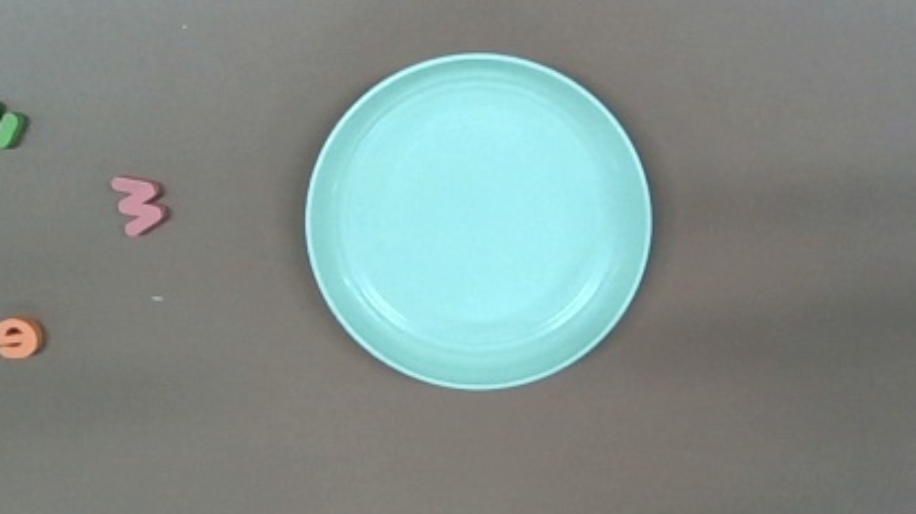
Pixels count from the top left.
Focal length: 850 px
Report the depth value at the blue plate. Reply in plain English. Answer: Around 51.0 centimeters.
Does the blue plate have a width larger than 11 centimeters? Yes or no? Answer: Yes.
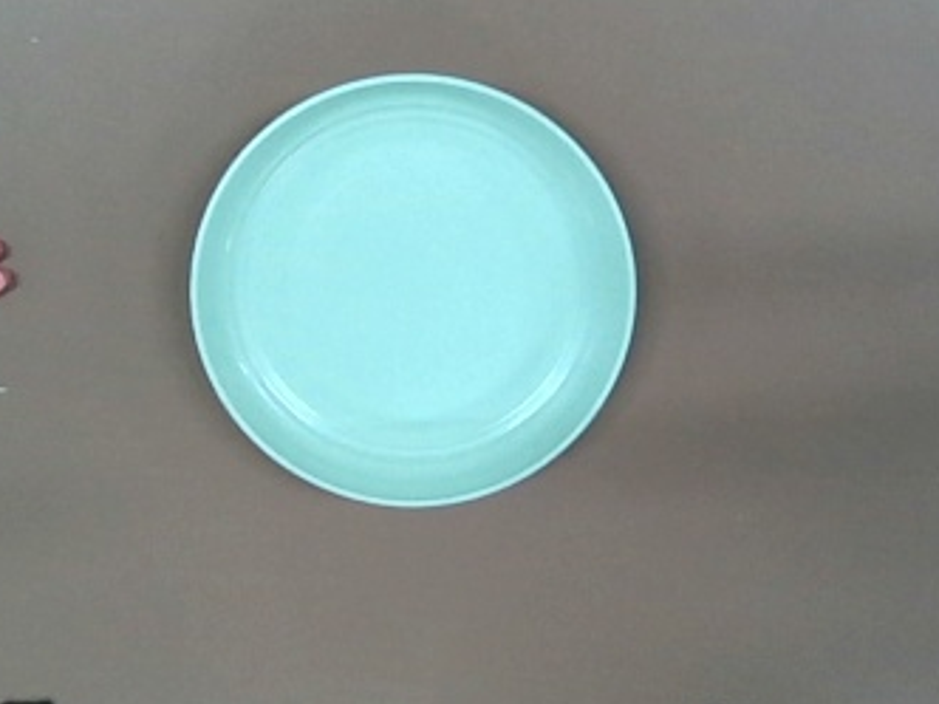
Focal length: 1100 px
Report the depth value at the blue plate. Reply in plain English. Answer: Around 50.8 centimeters.
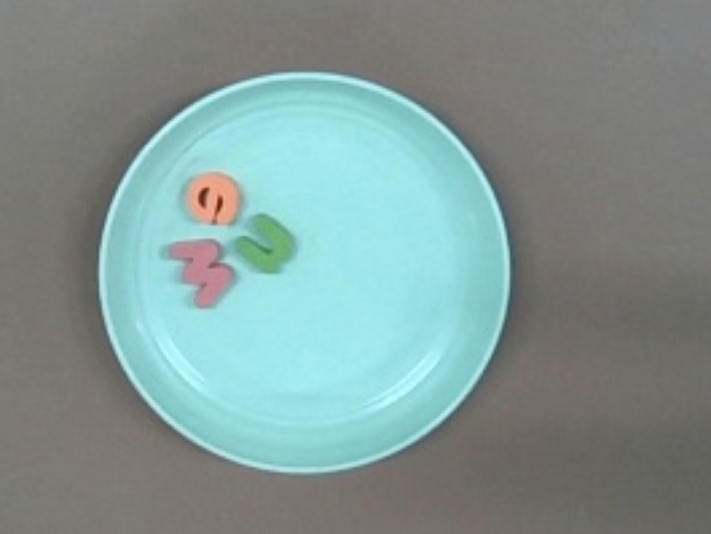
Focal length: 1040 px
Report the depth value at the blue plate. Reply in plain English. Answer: Around 53.4 centimeters.
